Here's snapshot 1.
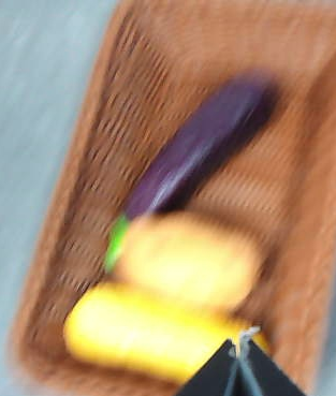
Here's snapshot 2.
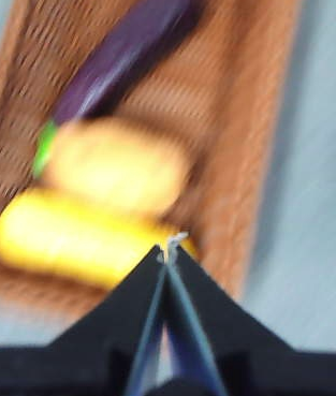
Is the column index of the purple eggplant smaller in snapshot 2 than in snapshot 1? yes
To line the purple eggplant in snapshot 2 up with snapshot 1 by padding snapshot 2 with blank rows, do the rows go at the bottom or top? top
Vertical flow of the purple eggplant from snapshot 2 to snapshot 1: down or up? down
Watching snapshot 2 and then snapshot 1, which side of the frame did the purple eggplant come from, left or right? left
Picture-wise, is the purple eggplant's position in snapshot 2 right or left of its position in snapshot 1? left
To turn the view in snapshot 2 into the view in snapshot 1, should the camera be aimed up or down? up
